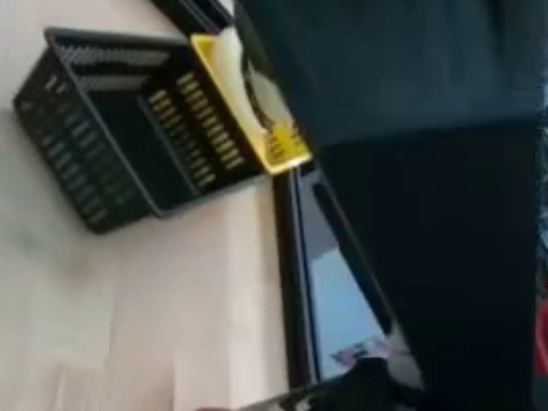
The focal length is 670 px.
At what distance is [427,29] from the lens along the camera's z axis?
0.061m

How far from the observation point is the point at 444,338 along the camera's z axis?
0.247ft

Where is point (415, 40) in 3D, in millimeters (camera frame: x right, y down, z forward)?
(13, -15, 61)

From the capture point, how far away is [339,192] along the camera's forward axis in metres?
0.065

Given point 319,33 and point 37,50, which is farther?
point 37,50

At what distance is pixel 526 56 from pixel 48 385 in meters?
0.295

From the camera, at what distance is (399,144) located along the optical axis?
2.46 inches

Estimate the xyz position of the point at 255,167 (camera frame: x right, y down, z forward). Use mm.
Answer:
(-11, -27, 493)

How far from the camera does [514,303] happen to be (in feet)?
0.232

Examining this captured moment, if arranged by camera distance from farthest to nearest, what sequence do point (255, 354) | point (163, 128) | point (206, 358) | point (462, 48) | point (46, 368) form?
1. point (163, 128)
2. point (255, 354)
3. point (206, 358)
4. point (46, 368)
5. point (462, 48)

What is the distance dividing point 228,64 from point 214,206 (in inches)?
4.11

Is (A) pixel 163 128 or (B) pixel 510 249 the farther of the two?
(A) pixel 163 128

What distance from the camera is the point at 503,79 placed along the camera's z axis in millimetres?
61

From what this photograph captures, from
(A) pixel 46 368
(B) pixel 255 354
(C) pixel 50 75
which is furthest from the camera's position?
(B) pixel 255 354

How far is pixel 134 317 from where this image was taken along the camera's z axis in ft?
1.248

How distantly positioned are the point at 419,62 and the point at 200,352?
0.371m

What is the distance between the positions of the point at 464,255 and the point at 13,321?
0.937 ft

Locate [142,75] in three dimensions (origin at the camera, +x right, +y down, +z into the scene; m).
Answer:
(-0.087, -0.087, 0.481)

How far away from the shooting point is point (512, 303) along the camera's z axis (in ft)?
0.232

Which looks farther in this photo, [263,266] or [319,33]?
[263,266]

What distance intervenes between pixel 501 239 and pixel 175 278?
37.7 centimetres

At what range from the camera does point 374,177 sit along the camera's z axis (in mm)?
64
